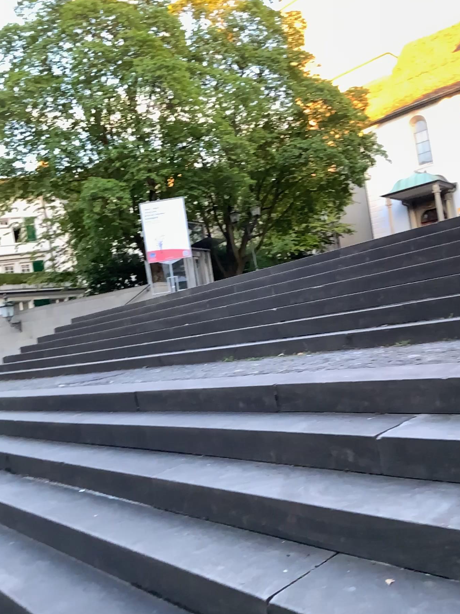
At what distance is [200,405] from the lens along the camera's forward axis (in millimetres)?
3172

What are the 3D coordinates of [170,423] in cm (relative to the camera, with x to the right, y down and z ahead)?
(-34, 65, 307)

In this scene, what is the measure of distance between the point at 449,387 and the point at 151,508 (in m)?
1.40

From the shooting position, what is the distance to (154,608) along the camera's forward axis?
1.86 metres

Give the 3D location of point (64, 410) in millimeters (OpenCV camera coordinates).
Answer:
(-1291, 809, 4259)

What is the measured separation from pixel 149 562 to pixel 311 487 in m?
0.66

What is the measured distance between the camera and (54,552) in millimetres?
2566

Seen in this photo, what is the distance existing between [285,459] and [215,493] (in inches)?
13.0

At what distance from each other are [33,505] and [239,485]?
1.39 metres

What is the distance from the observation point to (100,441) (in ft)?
11.4

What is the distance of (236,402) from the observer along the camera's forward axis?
296cm

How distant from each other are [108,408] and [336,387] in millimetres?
1971

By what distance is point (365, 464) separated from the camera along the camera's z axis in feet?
6.62

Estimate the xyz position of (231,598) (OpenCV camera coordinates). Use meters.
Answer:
(0.00, 0.88, 1.65)

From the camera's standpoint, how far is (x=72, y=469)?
128 inches

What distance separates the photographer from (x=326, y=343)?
14.6 ft

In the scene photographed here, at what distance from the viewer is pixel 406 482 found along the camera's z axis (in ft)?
5.94

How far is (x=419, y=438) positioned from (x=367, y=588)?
557 millimetres

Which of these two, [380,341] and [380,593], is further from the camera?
[380,341]
